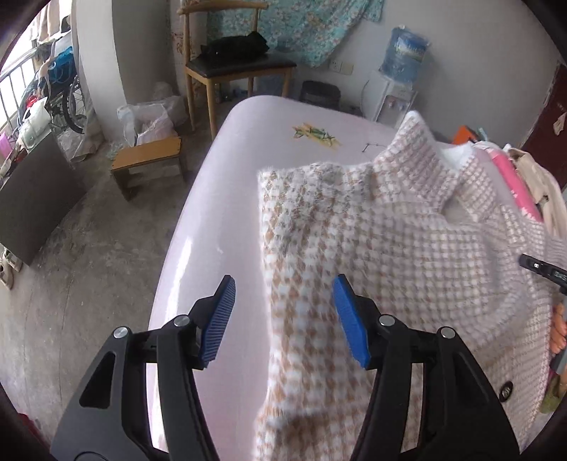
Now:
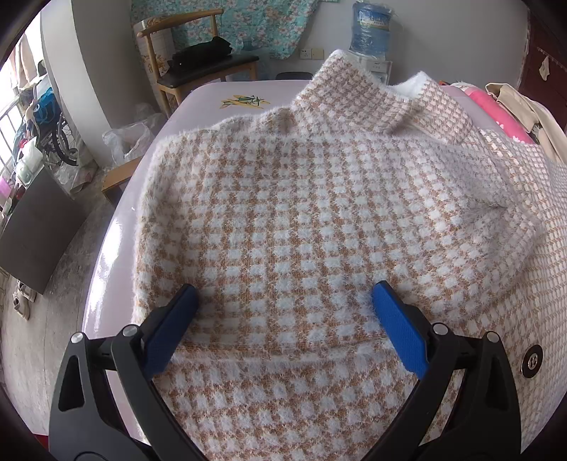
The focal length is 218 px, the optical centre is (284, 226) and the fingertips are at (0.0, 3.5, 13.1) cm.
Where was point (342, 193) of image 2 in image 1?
[430, 277]
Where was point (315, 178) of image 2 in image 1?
[415, 260]
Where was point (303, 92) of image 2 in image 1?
[386, 154]
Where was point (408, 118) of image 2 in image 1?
[455, 193]
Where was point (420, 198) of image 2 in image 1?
[471, 287]
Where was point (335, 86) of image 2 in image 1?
[411, 154]
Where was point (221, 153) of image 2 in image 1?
[355, 222]
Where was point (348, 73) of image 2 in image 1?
[421, 142]
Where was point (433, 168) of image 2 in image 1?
[483, 263]
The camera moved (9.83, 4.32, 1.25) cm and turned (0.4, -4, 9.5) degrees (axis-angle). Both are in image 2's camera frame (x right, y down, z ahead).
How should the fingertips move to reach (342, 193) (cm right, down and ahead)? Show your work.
Match in image 1: (430, 277)
Lens distortion: too large to triangulate
Depth by eye ≈ 14.1 cm
Right of the camera ≈ 3.8 cm
Down from the camera ≈ -2.3 cm
Offset = (right, down, depth) − fingertips = (3.8, -2.3, 14.1) − (0.0, 3.5, 13.1) = (3.8, -5.8, 1.0) cm
Between the fingers? no
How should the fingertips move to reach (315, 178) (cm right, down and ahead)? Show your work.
Match in image 1: (415, 260)
Lens distortion: too large to triangulate
Depth by eye ≈ 14.8 cm
Right of the camera = (x − centre x) × depth ÷ focal length = (315 − 284) × 14.8 ÷ 218 = 2.1 cm
Down from the camera = (y − centre y) × depth ÷ focal length = (178 − 226) × 14.8 ÷ 218 = -3.3 cm
Offset = (right, down, depth) − fingertips = (2.1, -3.3, 14.8) − (0.0, 3.5, 13.1) = (2.1, -6.8, 1.7) cm
Between the fingers? no
